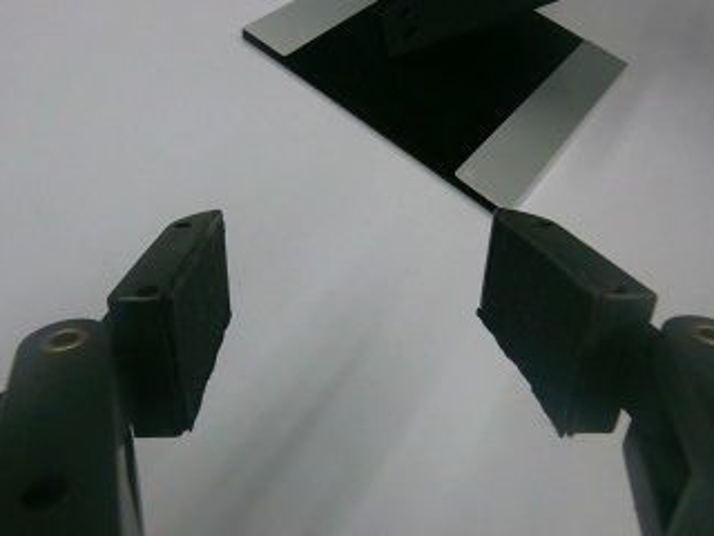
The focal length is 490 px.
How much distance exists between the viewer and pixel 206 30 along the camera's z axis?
24.4cm

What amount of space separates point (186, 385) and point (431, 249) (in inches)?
5.50

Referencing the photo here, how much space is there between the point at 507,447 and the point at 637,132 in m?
0.204

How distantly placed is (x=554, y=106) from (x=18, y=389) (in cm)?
28.1

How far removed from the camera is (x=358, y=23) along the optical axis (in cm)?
27.2

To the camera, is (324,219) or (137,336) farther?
(324,219)

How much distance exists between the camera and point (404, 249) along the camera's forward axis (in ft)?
0.654

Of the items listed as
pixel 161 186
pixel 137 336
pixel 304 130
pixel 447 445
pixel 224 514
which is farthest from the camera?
pixel 304 130

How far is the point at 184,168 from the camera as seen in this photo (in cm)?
19.5

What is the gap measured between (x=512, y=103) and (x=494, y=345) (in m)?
0.143

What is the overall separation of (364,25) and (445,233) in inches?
5.57

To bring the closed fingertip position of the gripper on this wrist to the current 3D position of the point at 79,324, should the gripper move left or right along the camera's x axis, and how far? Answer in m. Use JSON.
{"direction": "left", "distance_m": 0.041}

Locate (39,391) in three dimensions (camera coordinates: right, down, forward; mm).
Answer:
(-41, 16, 60)

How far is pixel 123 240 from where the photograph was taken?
172 mm

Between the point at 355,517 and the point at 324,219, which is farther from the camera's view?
the point at 324,219

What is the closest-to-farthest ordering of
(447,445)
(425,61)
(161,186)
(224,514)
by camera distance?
(224,514)
(447,445)
(161,186)
(425,61)

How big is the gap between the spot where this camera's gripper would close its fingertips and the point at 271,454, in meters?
0.077

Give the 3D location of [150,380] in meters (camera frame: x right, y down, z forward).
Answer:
(-0.033, 0.018, 0.076)

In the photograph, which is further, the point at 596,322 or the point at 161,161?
the point at 161,161

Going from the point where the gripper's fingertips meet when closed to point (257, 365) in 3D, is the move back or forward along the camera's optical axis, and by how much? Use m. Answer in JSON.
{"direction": "forward", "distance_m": 0.052}

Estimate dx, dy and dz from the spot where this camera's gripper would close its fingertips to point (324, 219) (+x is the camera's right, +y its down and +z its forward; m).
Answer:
(-0.011, -0.015, 0.090)

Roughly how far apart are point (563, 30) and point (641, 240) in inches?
6.18

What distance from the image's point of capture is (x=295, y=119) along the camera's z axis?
0.224 meters

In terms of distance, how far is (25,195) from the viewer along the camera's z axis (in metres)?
0.172

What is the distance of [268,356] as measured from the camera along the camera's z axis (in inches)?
6.40

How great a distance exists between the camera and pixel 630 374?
81 mm

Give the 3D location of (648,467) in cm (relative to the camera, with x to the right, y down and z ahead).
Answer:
(4.0, 2.8, 6.9)
